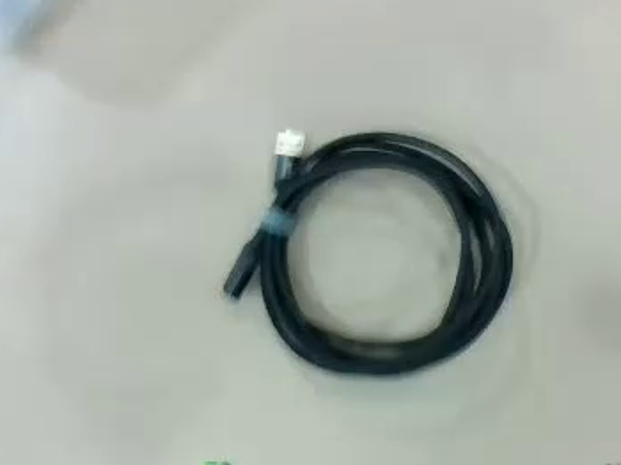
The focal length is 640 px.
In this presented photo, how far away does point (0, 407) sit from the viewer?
1.426 feet

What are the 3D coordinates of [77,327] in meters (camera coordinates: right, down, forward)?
(-0.159, 0.060, 0.412)

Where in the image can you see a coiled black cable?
(380, 251)

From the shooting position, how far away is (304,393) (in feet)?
1.157

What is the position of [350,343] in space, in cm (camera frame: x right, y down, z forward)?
(2.1, 6.0, 34.3)

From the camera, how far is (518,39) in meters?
0.329

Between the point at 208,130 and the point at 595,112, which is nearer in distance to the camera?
the point at 595,112

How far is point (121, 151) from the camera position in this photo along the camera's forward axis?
409 millimetres

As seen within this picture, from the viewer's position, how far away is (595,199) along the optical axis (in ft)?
1.012

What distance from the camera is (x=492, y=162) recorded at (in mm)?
328

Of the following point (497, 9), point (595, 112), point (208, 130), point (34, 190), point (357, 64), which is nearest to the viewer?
point (595, 112)

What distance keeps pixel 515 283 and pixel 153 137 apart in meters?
0.238

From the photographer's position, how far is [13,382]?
431 millimetres

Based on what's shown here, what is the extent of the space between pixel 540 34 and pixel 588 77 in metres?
0.035

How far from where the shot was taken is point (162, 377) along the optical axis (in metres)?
0.385

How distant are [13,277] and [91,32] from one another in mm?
182

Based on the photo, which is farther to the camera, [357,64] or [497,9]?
[357,64]

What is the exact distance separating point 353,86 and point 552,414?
0.210 metres
